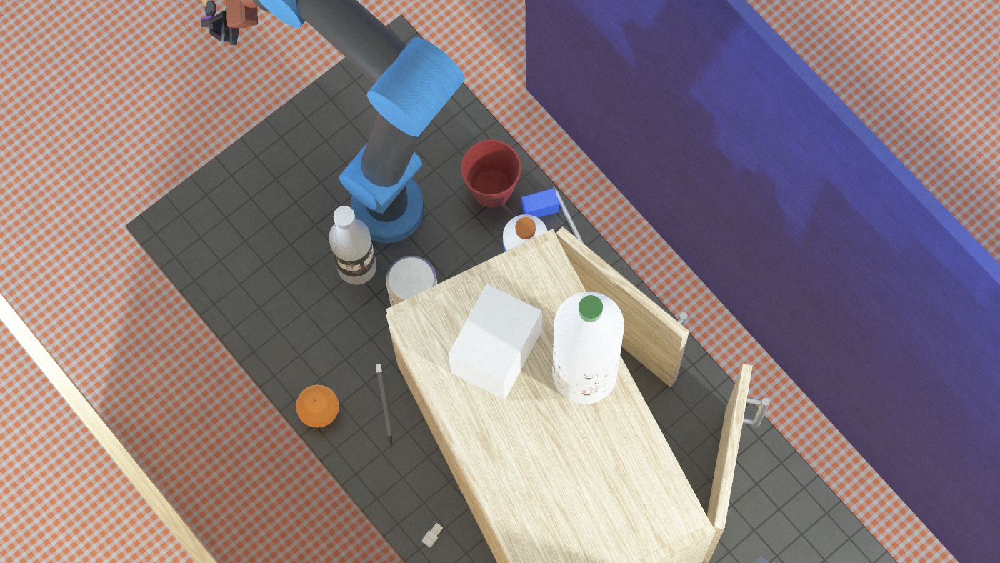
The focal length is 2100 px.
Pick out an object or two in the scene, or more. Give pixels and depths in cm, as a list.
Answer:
- key (209, 7): 292.8 cm
- pen (384, 403): 312.6 cm

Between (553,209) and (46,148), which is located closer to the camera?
(553,209)

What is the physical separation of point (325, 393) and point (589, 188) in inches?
42.20

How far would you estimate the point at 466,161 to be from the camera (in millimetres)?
3165

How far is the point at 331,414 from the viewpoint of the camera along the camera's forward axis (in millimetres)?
3085

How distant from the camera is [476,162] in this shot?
320.3cm

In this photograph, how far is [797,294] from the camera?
3521mm

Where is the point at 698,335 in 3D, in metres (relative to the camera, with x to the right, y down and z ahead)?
(0.369, 0.100, 3.917)

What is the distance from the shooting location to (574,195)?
4004 millimetres

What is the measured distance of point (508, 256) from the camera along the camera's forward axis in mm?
2916

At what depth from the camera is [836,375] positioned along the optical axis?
3646 millimetres

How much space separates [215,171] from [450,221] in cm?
37.4

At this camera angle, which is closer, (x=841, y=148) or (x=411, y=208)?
(x=841, y=148)

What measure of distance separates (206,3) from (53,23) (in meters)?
1.285

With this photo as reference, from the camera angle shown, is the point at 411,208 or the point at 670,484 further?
the point at 411,208

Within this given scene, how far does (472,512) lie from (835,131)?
0.760 m

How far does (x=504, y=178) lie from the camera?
3.235 m

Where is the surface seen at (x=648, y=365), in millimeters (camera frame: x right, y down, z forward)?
(221, 125, 3122)
